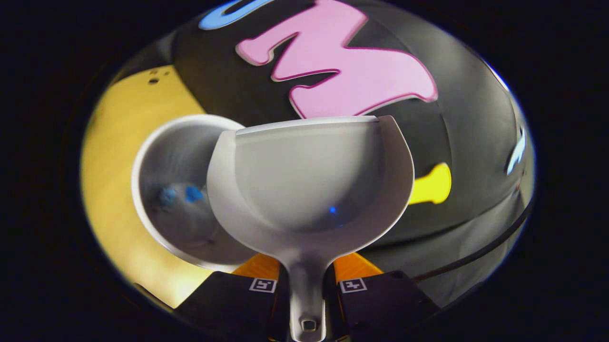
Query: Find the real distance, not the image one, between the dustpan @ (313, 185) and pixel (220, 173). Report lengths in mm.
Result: About 99 mm
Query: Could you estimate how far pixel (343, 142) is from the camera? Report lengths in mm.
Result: About 157 mm
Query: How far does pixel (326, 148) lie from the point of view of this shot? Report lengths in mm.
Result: About 158 mm
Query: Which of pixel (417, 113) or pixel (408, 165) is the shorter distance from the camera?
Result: Pixel (408, 165)
